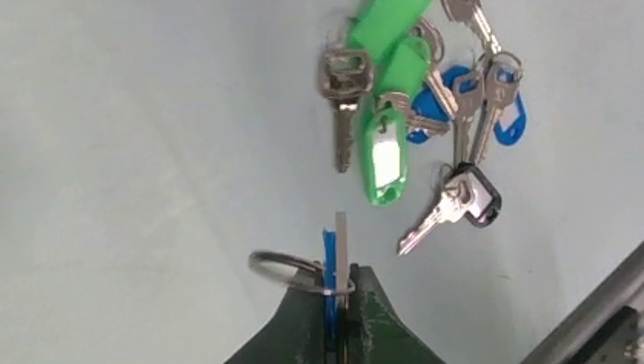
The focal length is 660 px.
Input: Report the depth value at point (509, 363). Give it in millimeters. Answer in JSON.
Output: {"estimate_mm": 427}
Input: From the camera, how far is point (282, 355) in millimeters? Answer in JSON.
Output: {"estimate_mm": 92}
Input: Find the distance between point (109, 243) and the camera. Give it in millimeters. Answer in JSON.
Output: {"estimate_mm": 234}
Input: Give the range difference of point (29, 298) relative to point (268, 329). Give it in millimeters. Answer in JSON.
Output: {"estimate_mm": 117}
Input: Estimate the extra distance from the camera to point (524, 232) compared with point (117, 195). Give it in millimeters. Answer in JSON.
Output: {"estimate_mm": 164}
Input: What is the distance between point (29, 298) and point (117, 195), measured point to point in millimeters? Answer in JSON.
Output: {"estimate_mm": 44}
